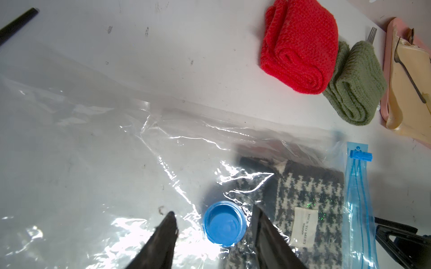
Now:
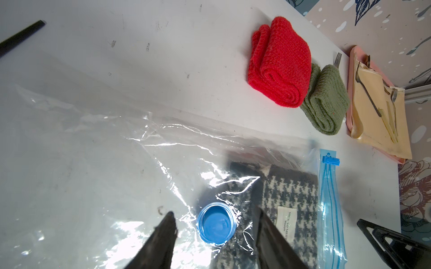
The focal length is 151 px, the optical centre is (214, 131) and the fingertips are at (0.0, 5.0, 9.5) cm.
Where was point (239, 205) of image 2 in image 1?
[249, 204]
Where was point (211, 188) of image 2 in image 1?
[218, 186]
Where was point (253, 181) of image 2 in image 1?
[265, 179]
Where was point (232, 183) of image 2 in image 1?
[242, 181]
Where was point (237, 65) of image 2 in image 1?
[248, 48]
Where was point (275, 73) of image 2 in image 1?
[293, 54]
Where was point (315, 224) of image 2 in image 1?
[340, 228]
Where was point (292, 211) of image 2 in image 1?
[312, 212]
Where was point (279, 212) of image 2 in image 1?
[296, 214]
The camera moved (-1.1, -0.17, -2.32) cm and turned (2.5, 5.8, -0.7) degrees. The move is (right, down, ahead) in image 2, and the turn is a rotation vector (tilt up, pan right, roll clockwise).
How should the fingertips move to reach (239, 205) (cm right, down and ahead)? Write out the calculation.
In image 1: (249, 204)
Lens distortion: small
Without the rotation = (249, 204) rotated by (-2.5, -5.8, 0.7) degrees = (233, 211)
Shift in x = 233 - 239 = -6 px, too small to triangulate
Depth by eye: about 22.1 cm
Right of the camera: about 3.6 cm
Down from the camera: about 10.1 cm
From the fingertips = (right, down, depth) - fingertips = (3.6, 10.1, 22.1) - (0.0, 5.0, 9.5) = (3.6, 5.1, 12.6) cm
Between the fingers? no
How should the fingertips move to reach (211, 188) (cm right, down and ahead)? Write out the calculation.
In image 1: (218, 186)
Lens distortion: small
Without the rotation = (218, 186) rotated by (-2.5, -5.8, 0.7) degrees = (202, 194)
Shift in x = 202 - 211 = -9 px, too small to triangulate
Depth by eye: about 22.7 cm
Right of the camera: about -0.5 cm
Down from the camera: about 8.1 cm
From the fingertips = (right, down, depth) - fingertips = (-0.5, 8.1, 22.7) - (0.0, 5.0, 9.5) = (-0.5, 3.1, 13.2) cm
Between the fingers? no
